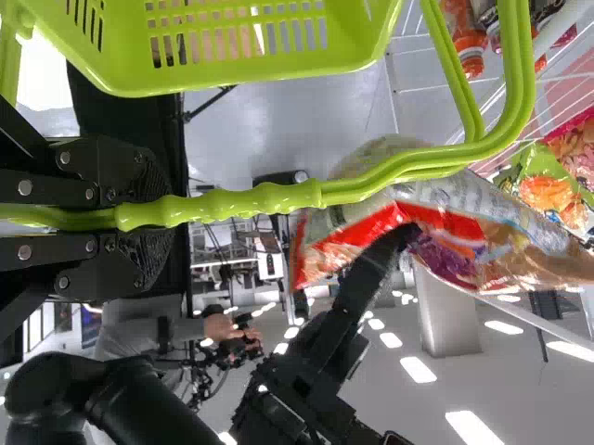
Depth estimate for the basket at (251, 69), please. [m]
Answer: 0.304 m.
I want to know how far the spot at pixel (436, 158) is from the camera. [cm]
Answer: 15.4 cm.
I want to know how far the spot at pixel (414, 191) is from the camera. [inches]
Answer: 8.0 in.
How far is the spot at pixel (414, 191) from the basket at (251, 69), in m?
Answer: 0.181 m.
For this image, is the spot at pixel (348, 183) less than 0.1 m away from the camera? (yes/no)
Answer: No.
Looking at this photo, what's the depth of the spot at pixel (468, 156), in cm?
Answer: 15.3 cm.
